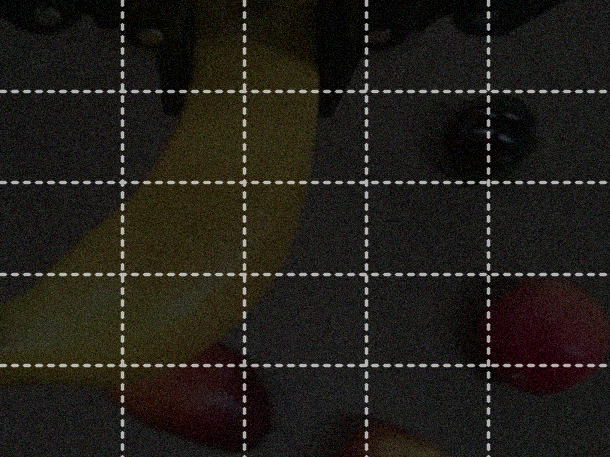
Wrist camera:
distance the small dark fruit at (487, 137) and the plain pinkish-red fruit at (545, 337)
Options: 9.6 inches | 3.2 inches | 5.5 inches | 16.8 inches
5.5 inches
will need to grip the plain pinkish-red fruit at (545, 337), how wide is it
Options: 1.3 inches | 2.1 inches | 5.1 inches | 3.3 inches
3.3 inches
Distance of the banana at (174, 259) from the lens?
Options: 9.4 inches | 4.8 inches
4.8 inches
